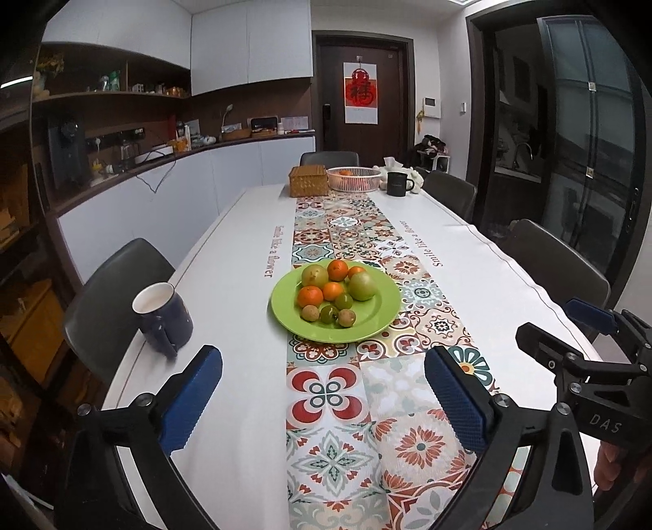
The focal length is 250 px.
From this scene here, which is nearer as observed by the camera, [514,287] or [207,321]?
[207,321]

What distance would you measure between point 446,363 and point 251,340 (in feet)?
1.076

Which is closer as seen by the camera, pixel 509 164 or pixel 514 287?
pixel 514 287

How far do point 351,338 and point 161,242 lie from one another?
49.41 inches

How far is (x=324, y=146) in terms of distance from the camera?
7.354ft

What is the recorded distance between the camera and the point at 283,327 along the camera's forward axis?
39.0 centimetres

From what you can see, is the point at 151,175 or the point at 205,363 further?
the point at 151,175

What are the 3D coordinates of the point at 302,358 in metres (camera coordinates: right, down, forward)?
(-0.029, 0.114, 0.338)

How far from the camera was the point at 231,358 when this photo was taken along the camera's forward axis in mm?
337

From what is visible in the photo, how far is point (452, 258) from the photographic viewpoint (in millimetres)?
557

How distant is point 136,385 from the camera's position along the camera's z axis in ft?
0.912

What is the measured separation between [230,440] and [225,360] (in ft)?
0.418

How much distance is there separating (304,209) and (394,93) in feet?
6.857

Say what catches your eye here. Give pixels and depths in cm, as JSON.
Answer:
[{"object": "patterned tile runner", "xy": [346, 228], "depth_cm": 70.8}]

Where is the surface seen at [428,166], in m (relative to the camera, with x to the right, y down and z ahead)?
(0.979, -1.034, 2.023)

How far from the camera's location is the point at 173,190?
124.4 cm

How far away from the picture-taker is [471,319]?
382 mm

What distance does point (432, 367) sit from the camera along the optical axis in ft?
0.334
